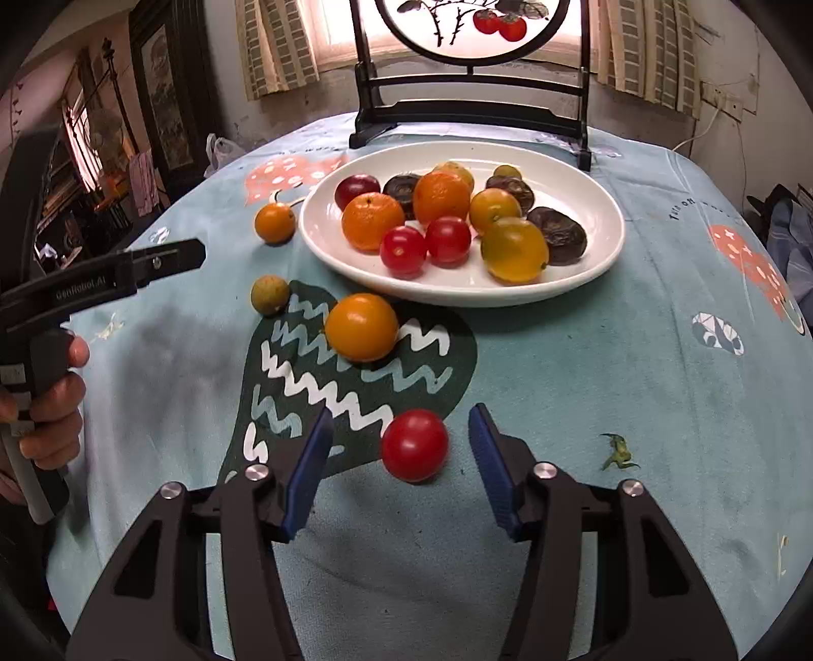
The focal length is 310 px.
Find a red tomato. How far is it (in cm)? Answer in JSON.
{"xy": [416, 439], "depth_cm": 11.3}
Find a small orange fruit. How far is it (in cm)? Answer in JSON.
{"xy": [371, 214], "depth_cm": 19.7}
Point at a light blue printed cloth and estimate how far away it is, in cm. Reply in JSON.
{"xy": [193, 359], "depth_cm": 18.3}
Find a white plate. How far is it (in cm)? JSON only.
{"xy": [560, 186], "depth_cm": 24.8}
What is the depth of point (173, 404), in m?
0.160
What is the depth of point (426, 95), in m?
0.868
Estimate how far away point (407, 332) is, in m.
0.177
